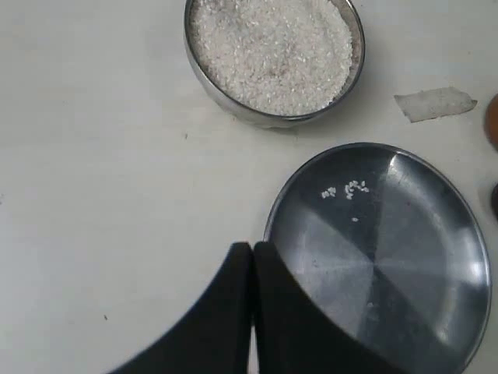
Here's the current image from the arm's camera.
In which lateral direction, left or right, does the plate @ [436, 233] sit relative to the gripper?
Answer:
right
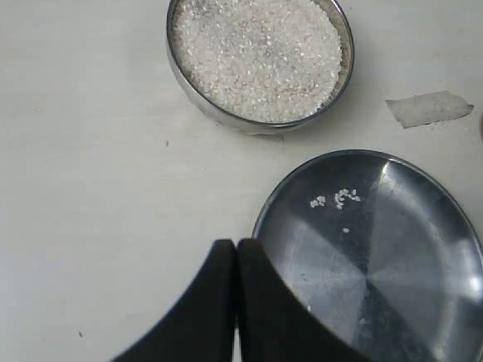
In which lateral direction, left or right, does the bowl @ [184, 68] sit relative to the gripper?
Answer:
left
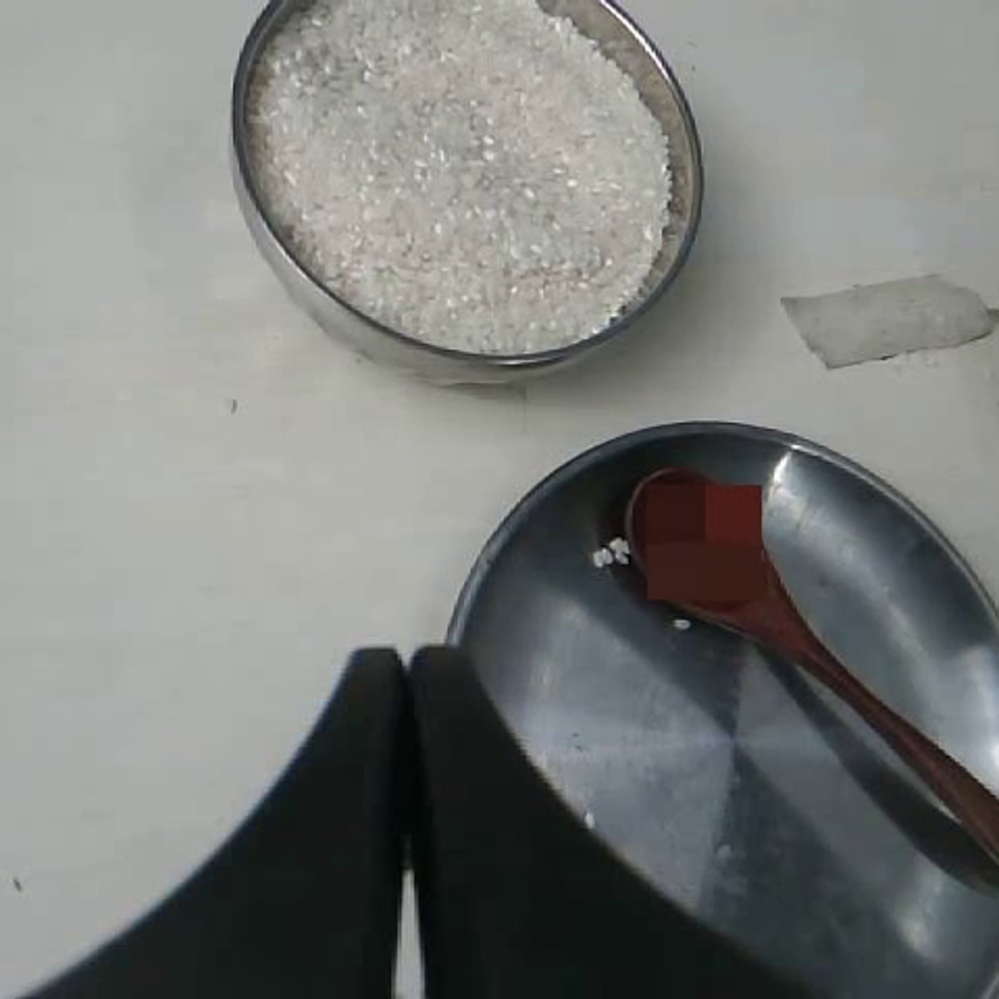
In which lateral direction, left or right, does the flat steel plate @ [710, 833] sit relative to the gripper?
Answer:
right
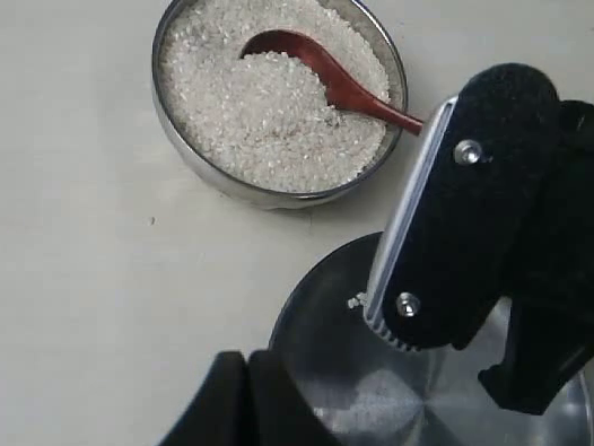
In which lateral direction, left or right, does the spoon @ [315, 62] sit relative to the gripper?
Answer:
right
